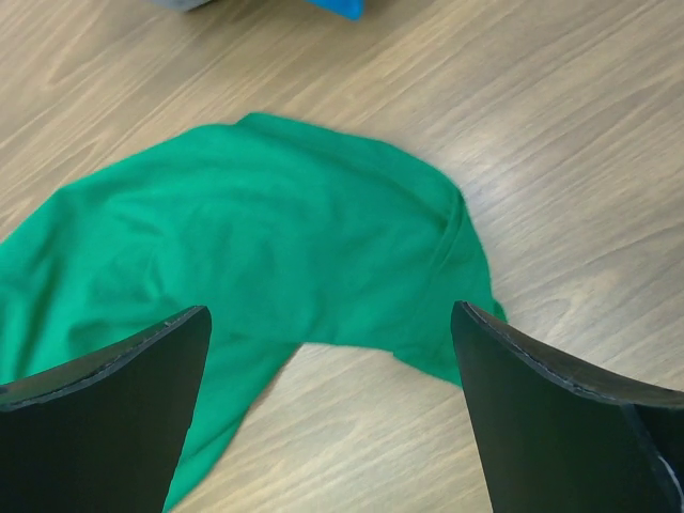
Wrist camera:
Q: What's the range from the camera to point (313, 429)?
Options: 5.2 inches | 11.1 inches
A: 11.1 inches
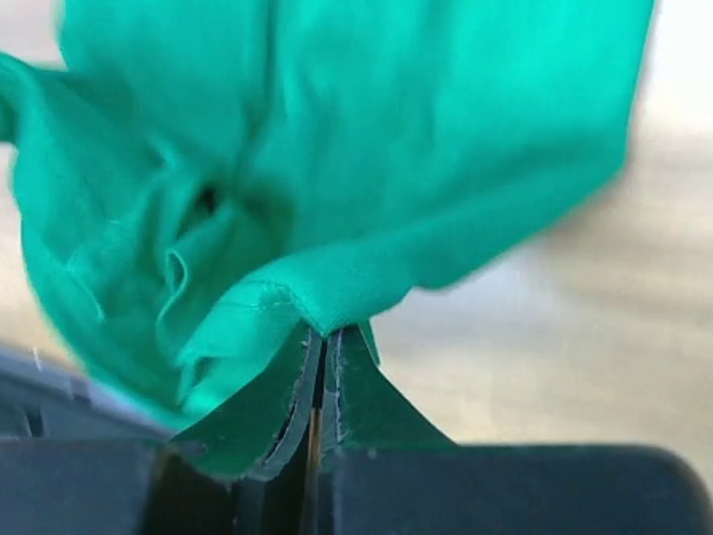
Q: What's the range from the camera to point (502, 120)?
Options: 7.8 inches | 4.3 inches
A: 7.8 inches
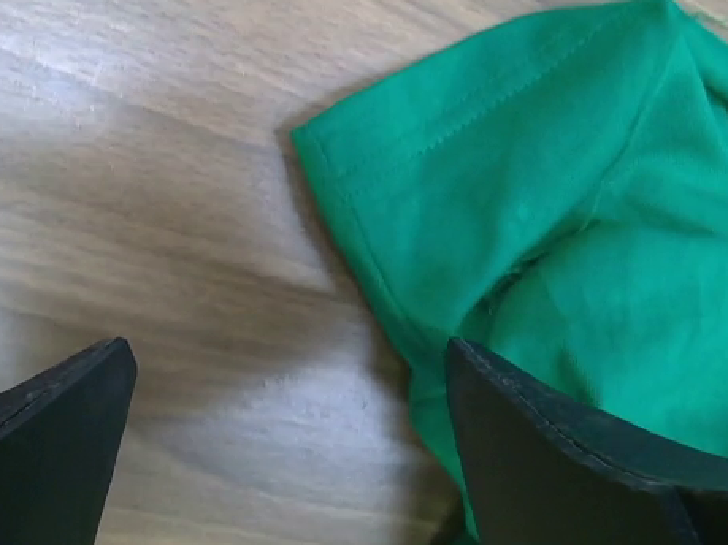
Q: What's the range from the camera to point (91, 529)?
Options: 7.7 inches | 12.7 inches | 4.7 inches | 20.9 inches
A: 4.7 inches
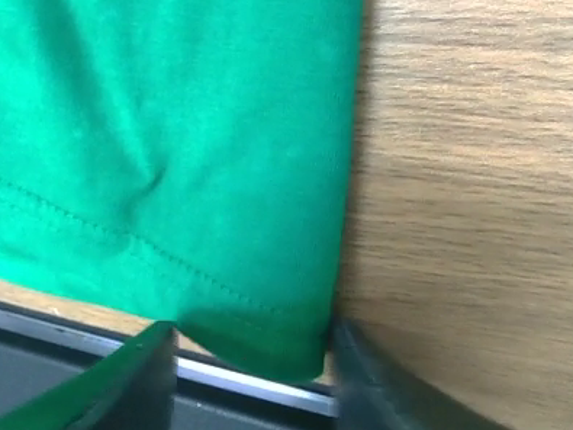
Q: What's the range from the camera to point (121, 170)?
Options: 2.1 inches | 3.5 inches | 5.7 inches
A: 5.7 inches
